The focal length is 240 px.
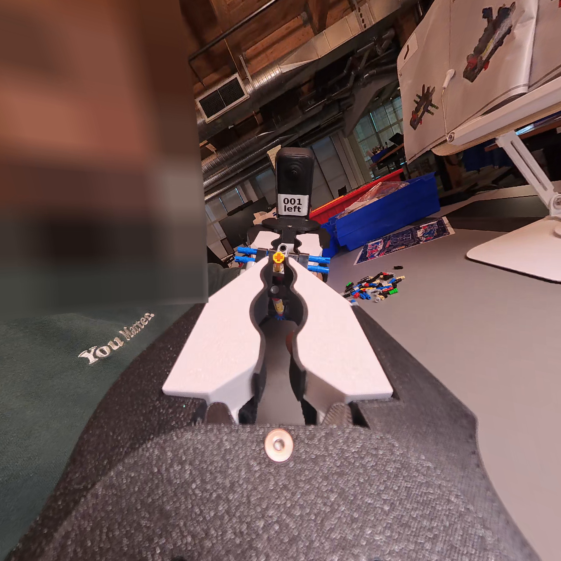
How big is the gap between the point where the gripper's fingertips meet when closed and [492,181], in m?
3.789

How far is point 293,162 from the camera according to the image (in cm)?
26.7

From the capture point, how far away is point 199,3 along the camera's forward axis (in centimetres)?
257.4

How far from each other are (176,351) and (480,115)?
1.290ft

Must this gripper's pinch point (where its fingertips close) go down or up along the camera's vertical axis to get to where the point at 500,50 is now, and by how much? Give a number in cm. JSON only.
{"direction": "up", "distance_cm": 22.5}

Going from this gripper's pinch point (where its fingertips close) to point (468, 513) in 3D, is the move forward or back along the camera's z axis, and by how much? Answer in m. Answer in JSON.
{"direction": "back", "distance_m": 0.112}

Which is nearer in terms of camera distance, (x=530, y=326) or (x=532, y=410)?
(x=532, y=410)

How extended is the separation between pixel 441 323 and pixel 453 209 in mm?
507

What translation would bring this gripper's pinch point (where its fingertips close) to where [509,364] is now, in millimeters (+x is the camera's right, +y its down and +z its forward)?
(167, 76, 19)

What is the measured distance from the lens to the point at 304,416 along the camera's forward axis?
0.213 metres

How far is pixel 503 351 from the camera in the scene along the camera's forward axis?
183 mm

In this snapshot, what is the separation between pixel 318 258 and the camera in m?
0.177

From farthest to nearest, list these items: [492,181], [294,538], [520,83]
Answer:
[492,181] → [520,83] → [294,538]

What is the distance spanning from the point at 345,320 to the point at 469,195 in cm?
75.9

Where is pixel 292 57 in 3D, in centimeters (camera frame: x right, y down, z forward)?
(16.2, -296.9, 314.1)

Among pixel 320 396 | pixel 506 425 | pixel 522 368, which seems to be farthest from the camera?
pixel 522 368

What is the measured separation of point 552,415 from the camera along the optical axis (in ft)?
0.438

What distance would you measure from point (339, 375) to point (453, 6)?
493 millimetres

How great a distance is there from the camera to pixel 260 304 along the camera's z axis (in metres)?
0.101

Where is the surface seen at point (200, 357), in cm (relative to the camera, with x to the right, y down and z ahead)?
(-2.5, 2.4, 7.3)

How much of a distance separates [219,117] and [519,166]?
3.989 metres

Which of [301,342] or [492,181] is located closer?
[301,342]

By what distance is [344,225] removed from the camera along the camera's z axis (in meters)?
0.668

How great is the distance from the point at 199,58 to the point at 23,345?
4407mm

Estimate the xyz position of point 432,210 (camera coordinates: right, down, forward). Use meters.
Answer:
(0.418, -0.192, 0.647)

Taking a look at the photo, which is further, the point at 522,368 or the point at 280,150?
the point at 280,150

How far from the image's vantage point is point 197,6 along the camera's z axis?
8.492ft
